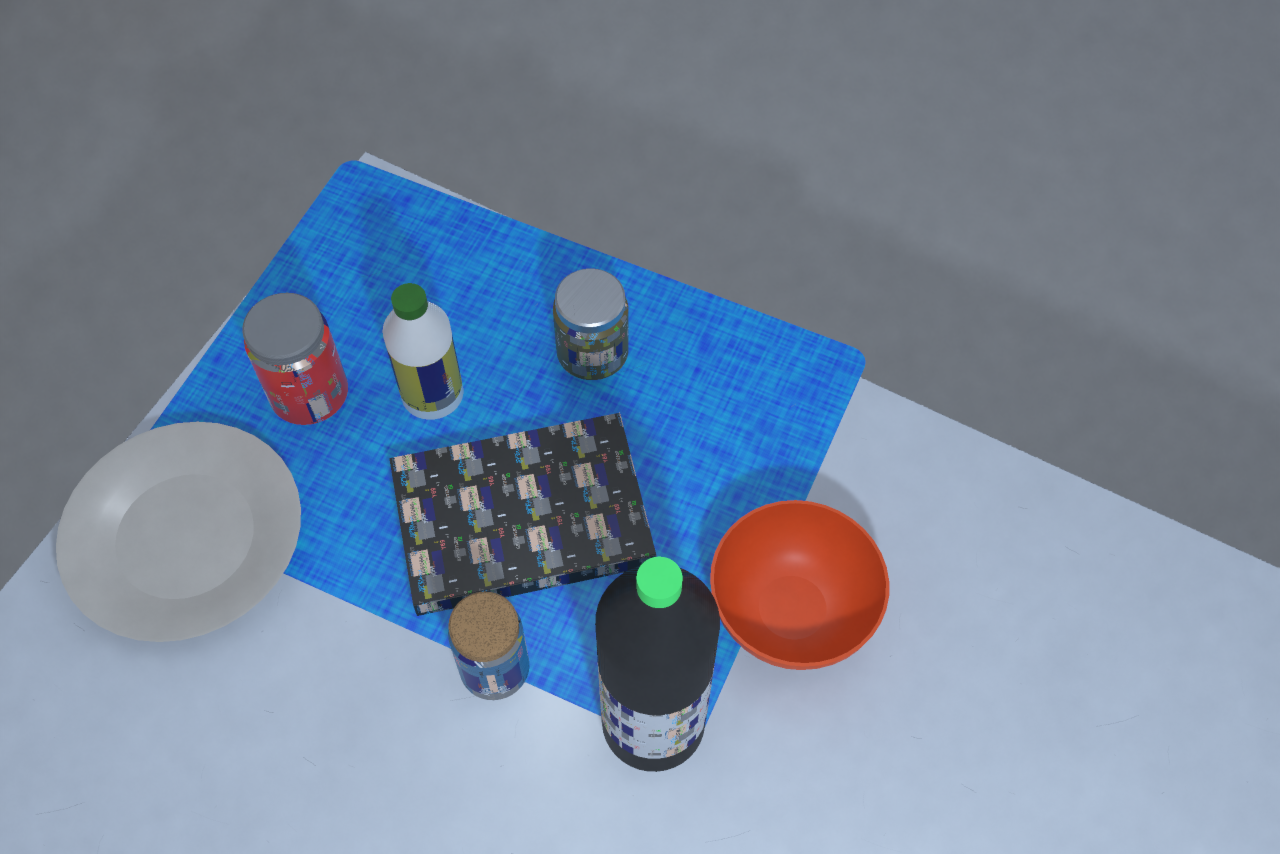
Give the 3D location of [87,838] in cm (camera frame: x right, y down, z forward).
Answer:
(-45.0, 33.5, 113.3)

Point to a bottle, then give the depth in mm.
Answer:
(422,354), 1225 mm

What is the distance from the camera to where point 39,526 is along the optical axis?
195.4cm

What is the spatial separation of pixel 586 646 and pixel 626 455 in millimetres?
181

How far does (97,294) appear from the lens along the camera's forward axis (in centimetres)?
214.5

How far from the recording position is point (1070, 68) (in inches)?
93.62

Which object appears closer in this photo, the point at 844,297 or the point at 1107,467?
the point at 1107,467

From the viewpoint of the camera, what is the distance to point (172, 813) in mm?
1143

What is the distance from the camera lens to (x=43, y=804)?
1.147 metres

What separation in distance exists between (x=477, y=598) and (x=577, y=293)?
31.3cm

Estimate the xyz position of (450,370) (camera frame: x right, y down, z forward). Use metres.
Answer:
(-0.173, -0.052, 1.274)

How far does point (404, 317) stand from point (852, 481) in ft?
1.432

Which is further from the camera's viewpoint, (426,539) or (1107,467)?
(1107,467)

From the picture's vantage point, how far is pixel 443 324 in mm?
1232

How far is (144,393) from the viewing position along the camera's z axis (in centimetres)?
205.9

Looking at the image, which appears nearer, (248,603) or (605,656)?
(605,656)

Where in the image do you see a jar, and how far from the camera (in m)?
(591, 324), 1.261 m

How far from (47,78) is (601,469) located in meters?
1.585

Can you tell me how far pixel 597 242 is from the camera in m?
2.196
